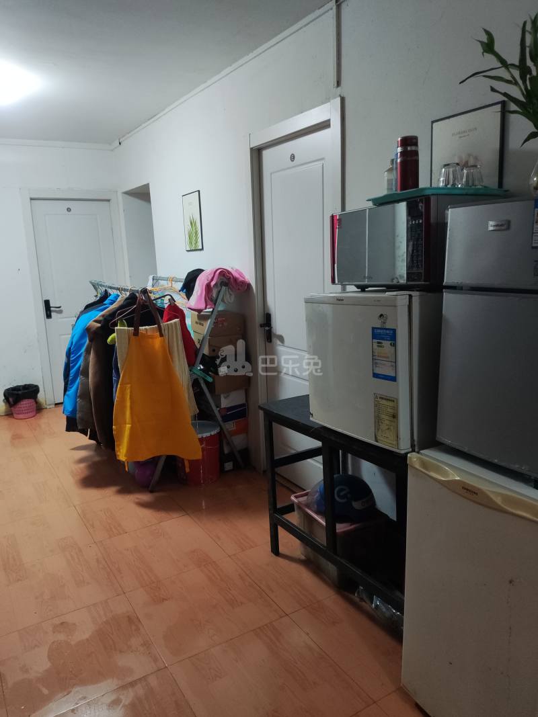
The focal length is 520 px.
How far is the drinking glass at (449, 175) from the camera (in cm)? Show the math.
Edges: (449, 163), (449, 187)
Physical size ≈ 7.7 cm
Apparent size = 187 - 163 = 24 px
Depth = focal length · physical size / apparent size = 520 · 7.7 / 24 = 166.8 cm
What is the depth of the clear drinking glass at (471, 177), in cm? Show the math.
Edges: (472, 165), (472, 187)
Physical size ≈ 7.2 cm
Apparent size = 187 - 165 = 22 px
Depth = focal length · physical size / apparent size = 520 · 7.2 / 22 = 170.2 cm
